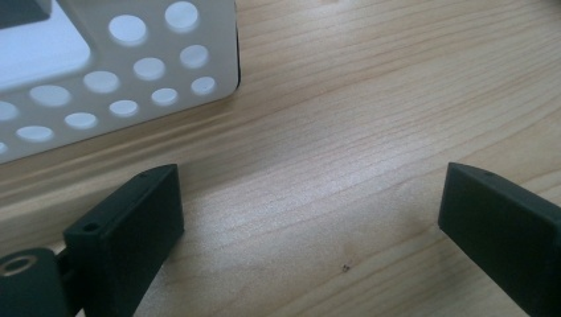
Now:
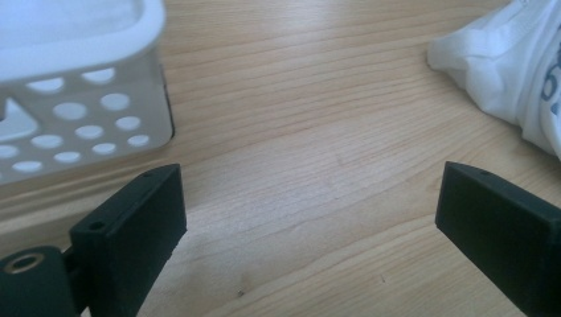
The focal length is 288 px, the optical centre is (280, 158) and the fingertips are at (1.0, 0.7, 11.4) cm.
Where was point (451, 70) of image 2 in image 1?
out of view
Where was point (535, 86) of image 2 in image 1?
out of view
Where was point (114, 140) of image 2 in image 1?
[176, 84]
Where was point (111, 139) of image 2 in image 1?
[173, 82]
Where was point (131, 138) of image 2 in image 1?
[195, 81]
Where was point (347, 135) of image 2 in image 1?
[446, 75]
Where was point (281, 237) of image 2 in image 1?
[385, 197]
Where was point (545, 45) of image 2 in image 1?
out of view
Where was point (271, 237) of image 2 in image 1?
[373, 198]
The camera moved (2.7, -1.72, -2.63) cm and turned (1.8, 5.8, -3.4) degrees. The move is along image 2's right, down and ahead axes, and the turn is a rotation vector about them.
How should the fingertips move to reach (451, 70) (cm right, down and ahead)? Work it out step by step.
Match in image 1: out of view, so can't triangulate
Estimated depth: about 19.4 cm
Right of the camera = (x - centre x) * depth / focal length = (451 - 280) * 19.4 / 288 = 11.5 cm
Down from the camera = (y - centre y) * depth / focal length = (70 - 158) * 19.4 / 288 = -5.9 cm
From the fingertips = (right, down, depth) - fingertips = (11.5, -5.9, 19.4) - (1.0, 0.7, 11.4) = (10.5, -6.6, 8.0) cm
Between the fingers? no
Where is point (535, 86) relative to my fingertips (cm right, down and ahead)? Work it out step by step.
Match in image 1: out of view, so can't triangulate
Estimated depth: about 17.2 cm
Right of the camera = (x - centre x) * depth / focal length = (535 - 280) * 17.2 / 288 = 15.2 cm
Down from the camera = (y - centre y) * depth / focal length = (86 - 158) * 17.2 / 288 = -4.3 cm
From the fingertips = (right, down, depth) - fingertips = (15.2, -4.3, 17.2) - (1.0, 0.7, 11.4) = (14.2, -5.0, 5.8) cm
Between the fingers? no
